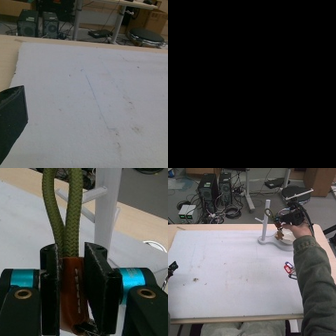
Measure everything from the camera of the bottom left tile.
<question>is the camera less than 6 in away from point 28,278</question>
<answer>yep</answer>
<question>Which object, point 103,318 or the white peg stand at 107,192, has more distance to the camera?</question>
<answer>white peg stand at 107,192</answer>
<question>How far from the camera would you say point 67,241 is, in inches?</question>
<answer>4.2</answer>
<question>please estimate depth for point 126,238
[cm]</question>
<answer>37.7</answer>
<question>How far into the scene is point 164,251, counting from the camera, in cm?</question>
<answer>37.1</answer>
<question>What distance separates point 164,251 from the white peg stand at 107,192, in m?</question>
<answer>0.225</answer>
